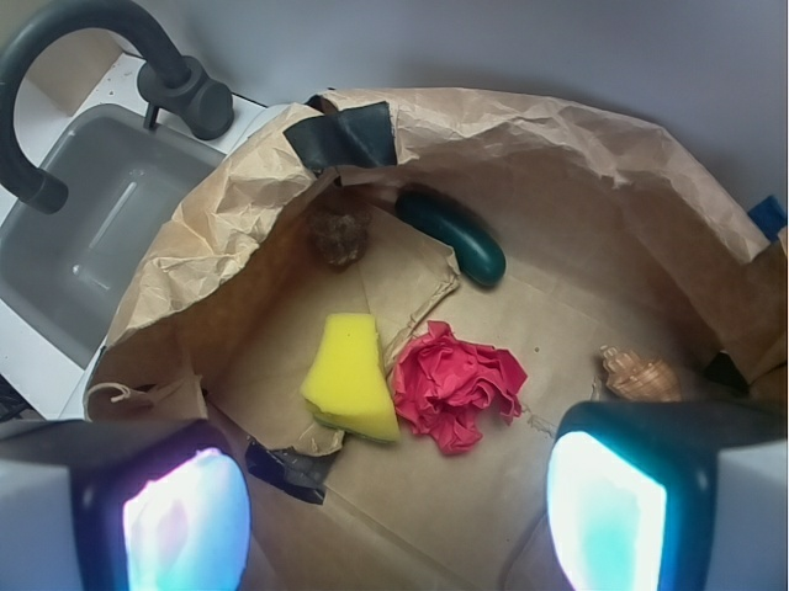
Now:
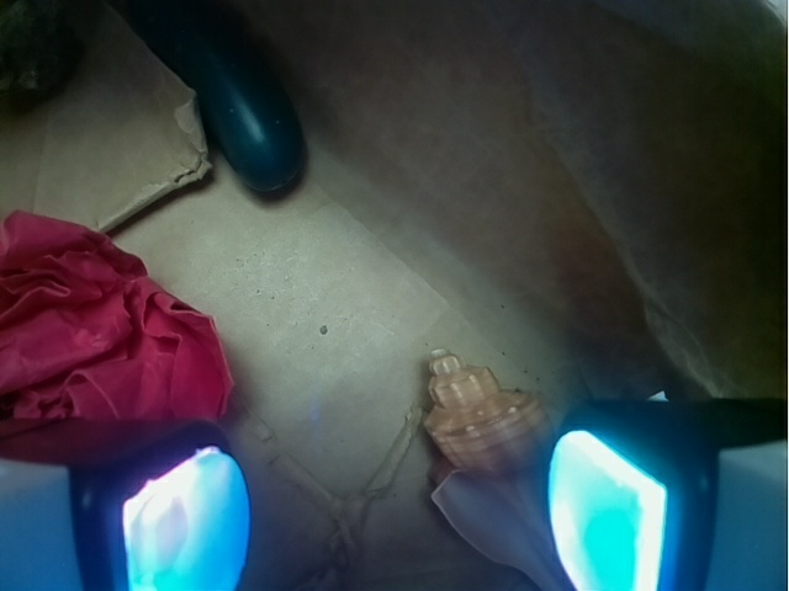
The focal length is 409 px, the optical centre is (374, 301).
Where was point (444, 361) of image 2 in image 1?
[608, 350]
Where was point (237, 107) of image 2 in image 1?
[475, 249]
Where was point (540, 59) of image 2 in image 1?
[624, 206]
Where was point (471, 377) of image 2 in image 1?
[625, 354]
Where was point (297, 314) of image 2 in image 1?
[521, 344]
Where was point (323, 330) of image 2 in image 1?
[537, 349]
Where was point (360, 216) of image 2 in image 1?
[537, 285]
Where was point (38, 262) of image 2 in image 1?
[442, 340]
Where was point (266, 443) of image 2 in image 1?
[525, 413]
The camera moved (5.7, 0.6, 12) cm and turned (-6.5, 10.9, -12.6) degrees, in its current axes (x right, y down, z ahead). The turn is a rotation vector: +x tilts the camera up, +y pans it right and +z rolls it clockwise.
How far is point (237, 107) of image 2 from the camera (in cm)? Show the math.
Match in image 1: (475, 249)
Lens distortion: small
Without the rotation = (475, 249) rotated by (6.5, -10.9, 12.6) degrees = (411, 218)
Disparity in x = 411 - 237 = 174 px
Pixels from centre = 411 - 374 = 37 px
Depth = (focal length × move right - pixels from centre × move ahead) / disparity = (409 × 5.7 - 37 × 12) / 174 = (2331.3 - 444) / 174 = 1887.3 / 174 = 10.8 cm
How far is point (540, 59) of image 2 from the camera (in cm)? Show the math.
Match in image 1: (624, 206)
Lens distortion: too large to triangulate
Depth by eye ≈ 8.2 cm
